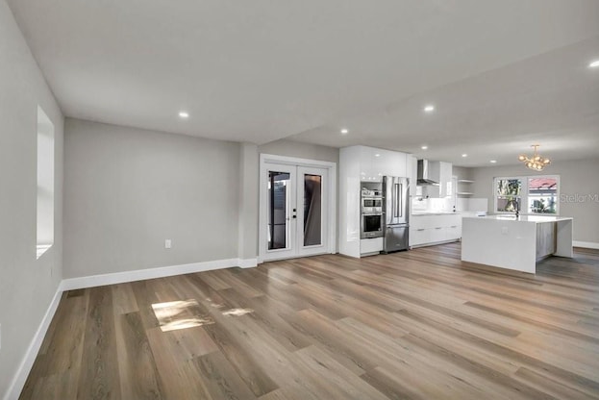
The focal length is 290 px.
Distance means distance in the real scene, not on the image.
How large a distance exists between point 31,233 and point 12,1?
153cm

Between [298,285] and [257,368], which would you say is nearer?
[257,368]

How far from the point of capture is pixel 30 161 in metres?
2.11

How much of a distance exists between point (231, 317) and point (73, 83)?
268 cm

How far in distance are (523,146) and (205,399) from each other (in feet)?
23.6

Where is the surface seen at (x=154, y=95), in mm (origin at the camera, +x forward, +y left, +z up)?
(2975, 1469, 1057)

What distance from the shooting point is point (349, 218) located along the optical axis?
6.35 m

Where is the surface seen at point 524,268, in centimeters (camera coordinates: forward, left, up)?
(501, -384, -117)

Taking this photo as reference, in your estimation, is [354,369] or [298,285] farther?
[298,285]

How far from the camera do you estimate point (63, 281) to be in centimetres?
383

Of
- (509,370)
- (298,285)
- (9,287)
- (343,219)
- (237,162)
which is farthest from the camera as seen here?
(343,219)

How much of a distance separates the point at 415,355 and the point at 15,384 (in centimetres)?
272

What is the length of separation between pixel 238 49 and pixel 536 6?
5.78ft

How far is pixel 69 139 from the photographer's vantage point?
12.7 feet

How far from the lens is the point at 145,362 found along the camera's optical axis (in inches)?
87.2

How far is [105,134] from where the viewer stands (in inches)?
162

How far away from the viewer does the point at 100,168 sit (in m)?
4.07

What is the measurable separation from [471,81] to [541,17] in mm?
1285

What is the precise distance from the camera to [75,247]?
3.92 meters

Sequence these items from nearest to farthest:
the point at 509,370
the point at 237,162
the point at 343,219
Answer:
1. the point at 509,370
2. the point at 237,162
3. the point at 343,219

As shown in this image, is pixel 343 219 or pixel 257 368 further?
pixel 343 219

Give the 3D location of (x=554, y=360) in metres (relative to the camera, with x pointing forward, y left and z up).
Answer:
(2.27, -1.96, -1.23)

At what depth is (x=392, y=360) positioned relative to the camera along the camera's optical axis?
2.25m
